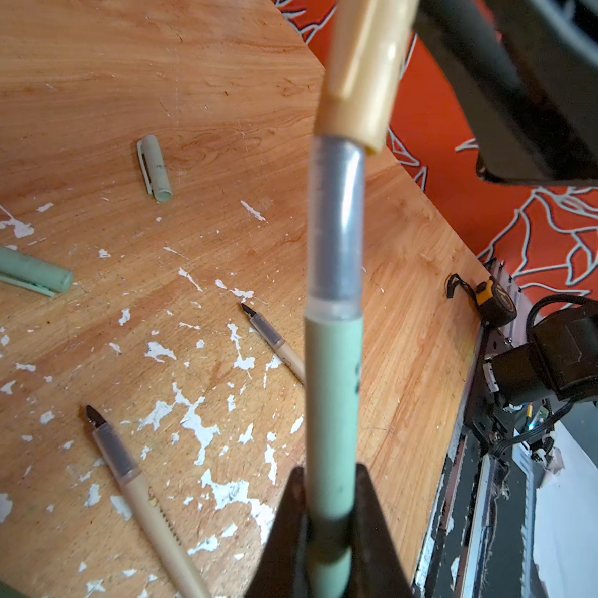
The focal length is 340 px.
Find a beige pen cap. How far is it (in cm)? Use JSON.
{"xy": [359, 68], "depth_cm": 5.1}
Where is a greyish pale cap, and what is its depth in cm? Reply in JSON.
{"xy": [155, 167], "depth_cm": 27.2}
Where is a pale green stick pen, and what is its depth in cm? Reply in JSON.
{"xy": [332, 413], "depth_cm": 6.1}
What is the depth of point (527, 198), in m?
0.618
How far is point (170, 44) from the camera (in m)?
0.375
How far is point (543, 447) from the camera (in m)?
0.446
